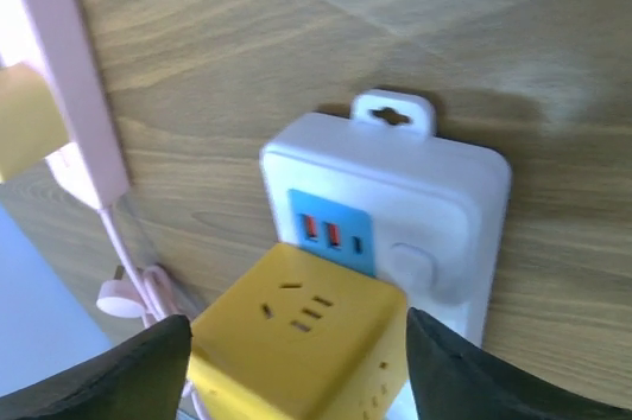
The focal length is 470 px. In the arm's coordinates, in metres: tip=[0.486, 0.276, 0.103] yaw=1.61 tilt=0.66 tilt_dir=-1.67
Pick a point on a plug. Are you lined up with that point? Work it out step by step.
Plug: pixel (297, 361)
Going straight down, the gripper lands at: (296, 320)
Offset right in the image ≈ 0.010 m
Offset up in the image ≈ 0.000 m
Image right, in the arm's axes = (cos(yaw), sin(yaw)) = (cos(1.61), sin(1.61)) = (-0.039, 0.999)
Image up, in the arm's axes = (-sin(yaw), cos(yaw)) = (-0.999, -0.039)
Move = offset right × image right + offset up × image up = 0.010 × (-0.039, 0.999) + 0.000 × (-0.999, -0.039) = (0.000, 0.010) m
Target = tip + move = (0.486, 0.276) + (0.000, 0.010) = (0.486, 0.286) m
Distance to move = √(0.000² + 0.010²) = 0.010 m
Lined up (within 0.02 m)? 0.010 < 0.02, so yes
